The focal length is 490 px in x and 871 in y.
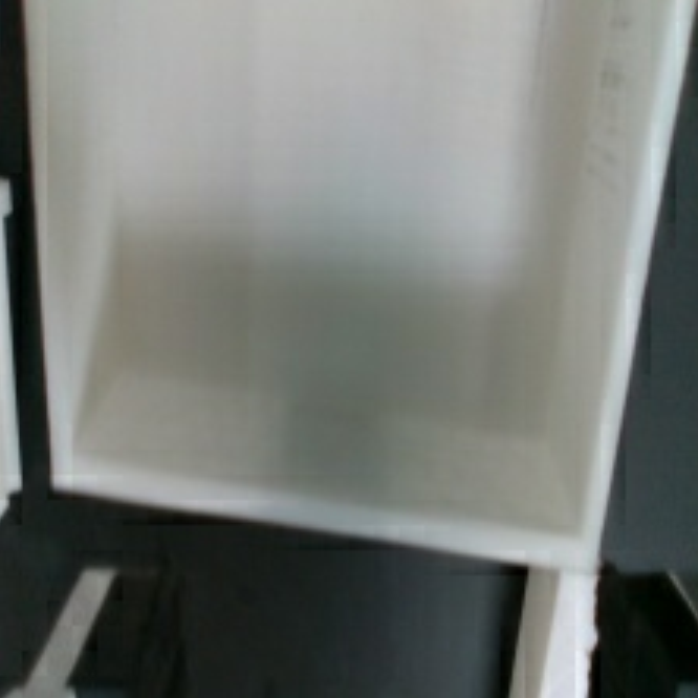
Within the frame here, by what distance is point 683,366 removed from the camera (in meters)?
0.220

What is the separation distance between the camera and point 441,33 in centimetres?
19.8

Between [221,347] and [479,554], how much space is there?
130 mm

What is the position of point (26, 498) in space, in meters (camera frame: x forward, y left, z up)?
(0.247, 0.159, -0.041)

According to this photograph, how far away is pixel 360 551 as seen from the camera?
0.807 ft

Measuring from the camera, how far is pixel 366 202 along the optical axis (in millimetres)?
212

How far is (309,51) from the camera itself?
202 mm

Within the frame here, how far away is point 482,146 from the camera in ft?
0.674

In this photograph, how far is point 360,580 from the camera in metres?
0.249

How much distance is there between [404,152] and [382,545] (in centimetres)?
10.8

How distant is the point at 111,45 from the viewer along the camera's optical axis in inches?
7.98

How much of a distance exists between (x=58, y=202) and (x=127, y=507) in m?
0.087

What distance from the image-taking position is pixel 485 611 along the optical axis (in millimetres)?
250

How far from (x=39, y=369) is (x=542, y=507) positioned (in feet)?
0.770

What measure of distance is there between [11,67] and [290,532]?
0.546 ft

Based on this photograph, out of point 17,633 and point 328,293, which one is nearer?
point 328,293

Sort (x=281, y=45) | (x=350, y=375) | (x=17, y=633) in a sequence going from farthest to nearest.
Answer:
(x=17, y=633) → (x=350, y=375) → (x=281, y=45)

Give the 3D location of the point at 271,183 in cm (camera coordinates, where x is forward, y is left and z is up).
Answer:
(21.2, 3.3, 4.0)

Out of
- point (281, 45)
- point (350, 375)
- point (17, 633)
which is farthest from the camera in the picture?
point (17, 633)

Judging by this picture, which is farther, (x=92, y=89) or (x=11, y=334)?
(x=11, y=334)

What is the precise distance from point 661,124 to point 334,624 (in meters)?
0.195

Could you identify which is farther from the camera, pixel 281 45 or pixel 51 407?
pixel 51 407

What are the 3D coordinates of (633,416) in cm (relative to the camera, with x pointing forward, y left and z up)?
(22.6, -13.0, -1.7)
